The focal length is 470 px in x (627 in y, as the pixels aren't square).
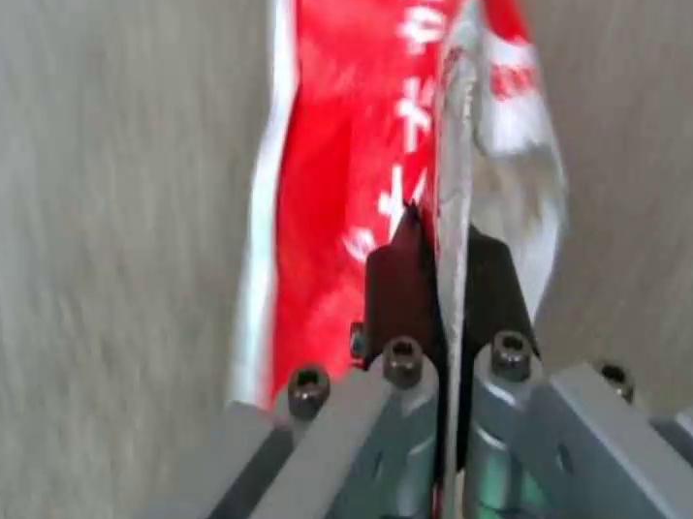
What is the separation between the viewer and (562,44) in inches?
5.18

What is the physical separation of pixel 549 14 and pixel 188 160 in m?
0.122

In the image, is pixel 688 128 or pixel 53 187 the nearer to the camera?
pixel 688 128

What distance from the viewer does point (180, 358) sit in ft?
0.548

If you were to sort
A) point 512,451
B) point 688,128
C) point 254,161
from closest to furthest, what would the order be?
point 512,451 < point 688,128 < point 254,161

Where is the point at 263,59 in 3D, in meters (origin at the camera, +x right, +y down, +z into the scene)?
(-0.027, -0.050, 0.157)

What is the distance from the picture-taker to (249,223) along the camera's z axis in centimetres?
15.8

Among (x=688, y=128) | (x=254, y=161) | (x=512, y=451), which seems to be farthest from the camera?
(x=254, y=161)

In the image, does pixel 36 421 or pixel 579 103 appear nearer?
pixel 579 103

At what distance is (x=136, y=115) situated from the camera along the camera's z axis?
6.71 inches

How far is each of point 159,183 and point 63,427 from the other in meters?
0.077

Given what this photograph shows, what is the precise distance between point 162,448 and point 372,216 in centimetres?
9.7

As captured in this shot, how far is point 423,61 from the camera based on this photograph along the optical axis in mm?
134

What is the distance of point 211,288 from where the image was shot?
6.43 inches

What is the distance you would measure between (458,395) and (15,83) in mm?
184

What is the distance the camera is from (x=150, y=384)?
170 millimetres

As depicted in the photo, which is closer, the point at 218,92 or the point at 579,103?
the point at 579,103

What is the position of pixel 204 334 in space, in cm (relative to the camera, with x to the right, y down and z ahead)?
(-4.8, 1.9, 16.4)

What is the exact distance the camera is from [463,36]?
0.400 feet

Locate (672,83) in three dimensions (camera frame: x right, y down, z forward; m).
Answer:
(0.092, -0.037, 0.124)

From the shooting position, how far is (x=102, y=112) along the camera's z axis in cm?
17.4
